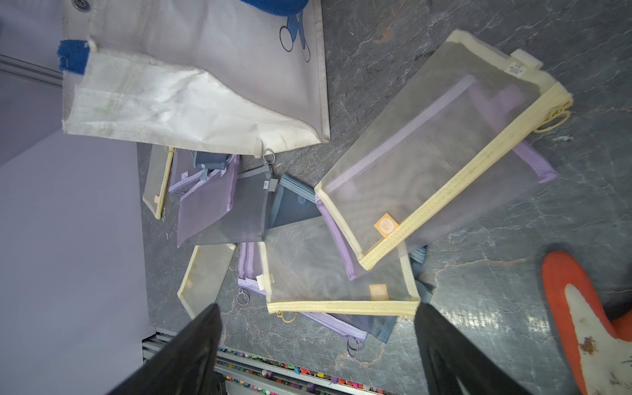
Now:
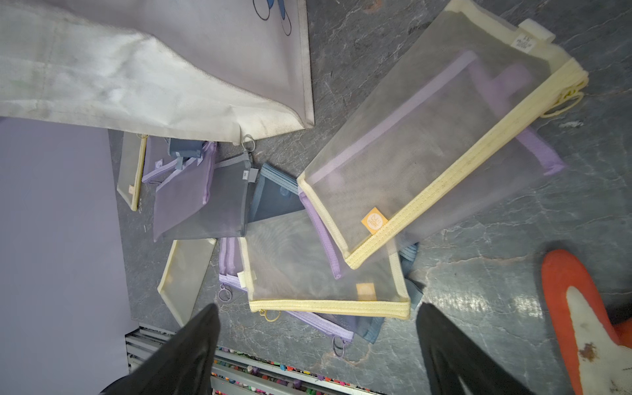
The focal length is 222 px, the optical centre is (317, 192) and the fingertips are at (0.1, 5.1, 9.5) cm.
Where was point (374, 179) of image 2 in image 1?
[385, 187]
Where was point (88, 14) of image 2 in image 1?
[163, 57]
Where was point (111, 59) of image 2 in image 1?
[169, 89]
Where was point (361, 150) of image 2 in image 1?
[374, 161]
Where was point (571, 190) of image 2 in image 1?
[566, 197]
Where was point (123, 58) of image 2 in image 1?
[179, 87]
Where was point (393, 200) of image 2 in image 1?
[403, 207]
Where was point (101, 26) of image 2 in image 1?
[171, 66]
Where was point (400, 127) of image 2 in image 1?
[409, 141]
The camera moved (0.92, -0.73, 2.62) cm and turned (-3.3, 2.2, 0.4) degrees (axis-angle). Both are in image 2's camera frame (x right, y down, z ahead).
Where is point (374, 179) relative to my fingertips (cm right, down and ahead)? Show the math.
Match in image 1: (385, 187)
Lens distortion: small
Corrected for the turn = (385, 187) rotated by (3.3, -2.2, -0.4) degrees = (376, 174)
Shift in y = 174 - 179 = -5 px, too small to triangulate
Depth by eye ~ 23.0 cm
Right of the camera = (x - centre x) * depth / focal length = (374 - 317) * 23.0 / 222 = 5.9 cm
Down from the camera = (y - centre y) * depth / focal length = (179 - 192) * 23.0 / 222 = -1.3 cm
From the fingertips = (right, down, depth) - fingertips = (5.9, -1.3, 23.0) - (0.1, 5.1, 9.5) = (5.8, -6.4, 13.5) cm
Would closing now pinch that exact spot? no
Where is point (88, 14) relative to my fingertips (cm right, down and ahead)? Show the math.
Match in image 1: (163, 57)
Lens distortion: small
Corrected for the turn = (163, 57) rotated by (3.3, -2.2, -0.4) degrees = (143, 36)
Shift in x = 143 - 88 = 55 px
Pixels from centre = 143 - 317 = -174 px
Depth = (focal length * move right - pixels from centre * move ahead) / shift = (222 * 0.92 - (-174) * 2.62) / 55 = (204.24 - (-455.88)) / 55 = 660.12 / 55 = 12.0 cm
Right of the camera ~ -12.4 cm
Down from the camera ~ -9.0 cm
From the fingertips = (right, down, depth) - fingertips = (-12.4, -9.0, 12.0) - (0.1, 5.1, 9.5) = (-12.5, -14.1, 2.5) cm
Would closing now pinch that exact spot? no
